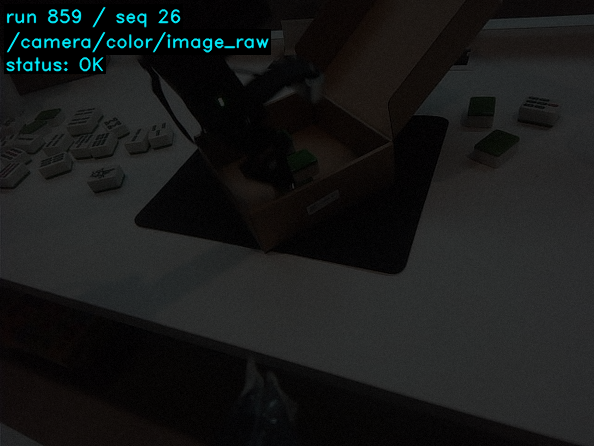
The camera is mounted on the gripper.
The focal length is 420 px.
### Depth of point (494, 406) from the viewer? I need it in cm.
I'd say 32.2cm.

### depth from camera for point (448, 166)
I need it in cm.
Estimated at 52.9cm.

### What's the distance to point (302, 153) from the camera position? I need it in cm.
About 52.4cm.

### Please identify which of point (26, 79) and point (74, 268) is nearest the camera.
Point (74, 268) is nearer the lens.

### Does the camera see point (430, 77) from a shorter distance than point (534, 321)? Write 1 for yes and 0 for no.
0

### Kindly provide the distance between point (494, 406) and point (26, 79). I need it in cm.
approx 113.0cm

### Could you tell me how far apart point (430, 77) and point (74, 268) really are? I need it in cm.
Just about 47.5cm.

